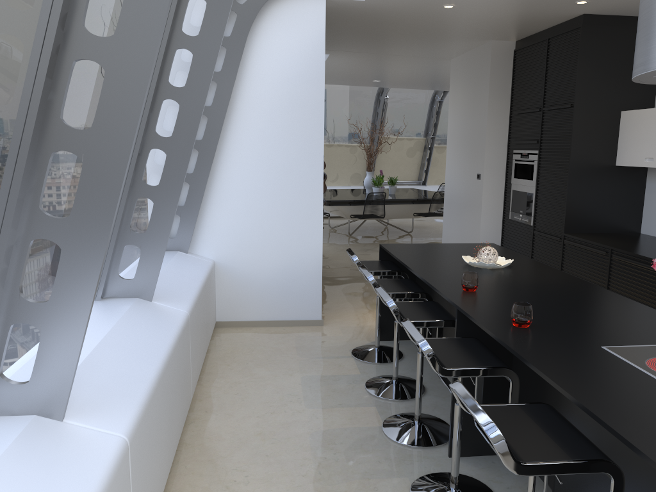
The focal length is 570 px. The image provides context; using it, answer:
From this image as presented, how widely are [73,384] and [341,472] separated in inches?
56.0

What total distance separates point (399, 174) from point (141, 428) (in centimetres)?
1256

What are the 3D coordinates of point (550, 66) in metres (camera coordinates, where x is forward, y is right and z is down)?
(5.83, 2.28, -1.84)

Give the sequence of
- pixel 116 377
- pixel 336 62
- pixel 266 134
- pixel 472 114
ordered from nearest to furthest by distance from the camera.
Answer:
pixel 116 377 → pixel 266 134 → pixel 472 114 → pixel 336 62

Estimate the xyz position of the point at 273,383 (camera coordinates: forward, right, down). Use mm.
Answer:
(4022, -383, 973)

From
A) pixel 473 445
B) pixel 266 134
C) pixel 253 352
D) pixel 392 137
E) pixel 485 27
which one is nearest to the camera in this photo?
pixel 473 445

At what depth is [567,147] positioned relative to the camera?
5.50 m

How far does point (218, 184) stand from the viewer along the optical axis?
5.03m

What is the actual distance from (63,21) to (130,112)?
32cm

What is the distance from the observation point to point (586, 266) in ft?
17.1

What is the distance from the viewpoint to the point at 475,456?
3.11 m

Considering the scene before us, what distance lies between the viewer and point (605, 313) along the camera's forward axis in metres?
2.84

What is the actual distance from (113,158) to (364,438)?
2.20 meters

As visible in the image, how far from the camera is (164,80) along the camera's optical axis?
3260 mm

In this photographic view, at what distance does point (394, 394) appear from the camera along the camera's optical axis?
12.5 ft

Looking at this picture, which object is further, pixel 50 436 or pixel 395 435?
pixel 395 435

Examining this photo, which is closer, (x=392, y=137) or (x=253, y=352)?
(x=253, y=352)

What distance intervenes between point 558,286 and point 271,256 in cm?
261

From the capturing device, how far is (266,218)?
5.12m

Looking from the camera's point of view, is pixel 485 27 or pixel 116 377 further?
pixel 485 27

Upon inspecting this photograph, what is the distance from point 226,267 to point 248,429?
2.06 m

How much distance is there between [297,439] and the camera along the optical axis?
326 cm

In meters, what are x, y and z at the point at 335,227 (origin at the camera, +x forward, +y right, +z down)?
(11.68, 0.15, -0.39)
